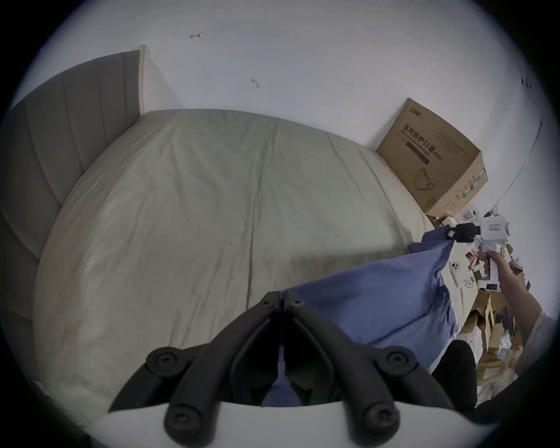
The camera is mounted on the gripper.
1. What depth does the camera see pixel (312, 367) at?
6.0 centimeters
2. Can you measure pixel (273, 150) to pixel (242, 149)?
10.6 centimeters
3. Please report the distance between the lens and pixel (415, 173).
73.3 centimeters
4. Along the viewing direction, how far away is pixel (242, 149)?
47.2 centimeters
